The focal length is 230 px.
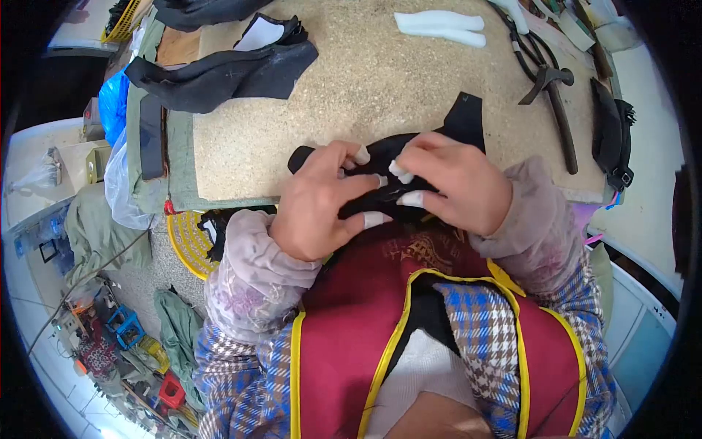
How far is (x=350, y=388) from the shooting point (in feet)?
0.425

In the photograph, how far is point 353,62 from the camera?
0.707 ft

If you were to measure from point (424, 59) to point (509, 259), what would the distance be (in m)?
0.241

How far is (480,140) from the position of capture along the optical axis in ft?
0.583

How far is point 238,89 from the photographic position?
227mm

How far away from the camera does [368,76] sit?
8.69 inches

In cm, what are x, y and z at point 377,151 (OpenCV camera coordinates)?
(3.5, -7.9, 24.6)

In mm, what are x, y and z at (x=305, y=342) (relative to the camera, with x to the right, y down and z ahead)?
(-32, 94, 154)

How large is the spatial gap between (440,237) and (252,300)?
22.7cm

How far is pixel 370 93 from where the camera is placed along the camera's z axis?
22.7 centimetres

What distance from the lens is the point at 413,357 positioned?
0.144 m

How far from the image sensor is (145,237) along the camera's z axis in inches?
39.85

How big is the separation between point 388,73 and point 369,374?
0.978 ft

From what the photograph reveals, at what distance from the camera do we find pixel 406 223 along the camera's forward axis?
32.0cm

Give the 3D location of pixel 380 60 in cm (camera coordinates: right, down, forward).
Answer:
(4.0, -18.8, 21.3)
